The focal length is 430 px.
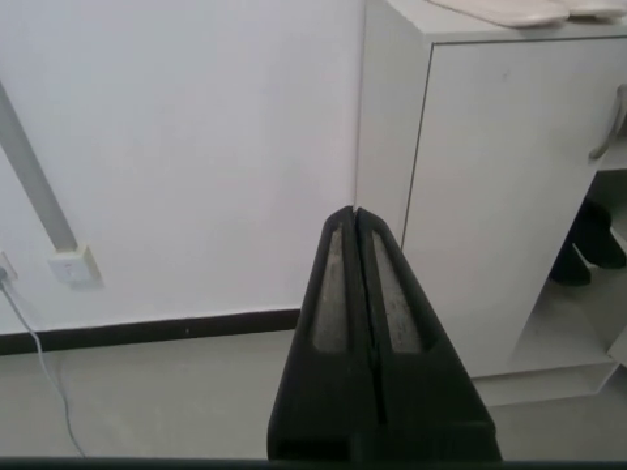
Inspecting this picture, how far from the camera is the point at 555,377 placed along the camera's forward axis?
109.1 centimetres

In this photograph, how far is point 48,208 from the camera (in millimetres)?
895

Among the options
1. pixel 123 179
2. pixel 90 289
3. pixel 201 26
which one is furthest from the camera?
pixel 90 289

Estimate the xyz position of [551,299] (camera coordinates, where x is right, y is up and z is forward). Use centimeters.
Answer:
(62.7, -17.0, 111.0)

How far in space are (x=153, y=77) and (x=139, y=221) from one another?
0.33m

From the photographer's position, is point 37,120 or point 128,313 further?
point 128,313

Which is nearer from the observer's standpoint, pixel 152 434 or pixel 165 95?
pixel 165 95

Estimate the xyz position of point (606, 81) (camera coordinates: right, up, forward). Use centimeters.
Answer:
(36.3, 19.0, 52.3)

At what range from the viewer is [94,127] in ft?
2.68

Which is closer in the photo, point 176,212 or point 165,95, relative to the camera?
point 165,95

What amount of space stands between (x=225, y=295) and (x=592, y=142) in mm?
873

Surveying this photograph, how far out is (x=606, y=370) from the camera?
1.02m

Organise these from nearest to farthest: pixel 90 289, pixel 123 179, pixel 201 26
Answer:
pixel 201 26 → pixel 123 179 → pixel 90 289

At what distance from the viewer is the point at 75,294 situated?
1.07m

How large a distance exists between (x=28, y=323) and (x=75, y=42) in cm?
75.3

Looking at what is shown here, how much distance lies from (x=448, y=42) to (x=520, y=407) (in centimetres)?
96.3

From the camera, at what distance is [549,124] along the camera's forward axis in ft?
1.81

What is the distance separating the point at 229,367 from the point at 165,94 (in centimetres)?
70.9

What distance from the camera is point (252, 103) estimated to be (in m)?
0.82

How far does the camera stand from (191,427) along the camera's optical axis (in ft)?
3.40

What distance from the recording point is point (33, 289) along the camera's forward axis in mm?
1042

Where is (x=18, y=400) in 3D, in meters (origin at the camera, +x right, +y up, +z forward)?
(-0.747, -0.420, 1.087)

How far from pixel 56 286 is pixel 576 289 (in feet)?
4.31
